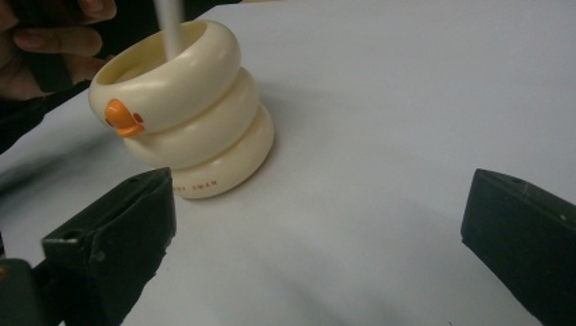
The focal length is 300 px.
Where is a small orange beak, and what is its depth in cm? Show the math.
Location: (121, 118)
Endpoints: (109, 106), (134, 134)
Apparent size = sqrt((134 - 109)^2 + (134 - 106)^2) = 38 px
Physical size: about 1.9 cm
Depth = focal length * physical size / apparent size = 300 * 1.9 / 38 = 15.0 cm
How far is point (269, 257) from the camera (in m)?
0.171
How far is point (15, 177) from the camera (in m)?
0.353
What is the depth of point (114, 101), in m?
0.157
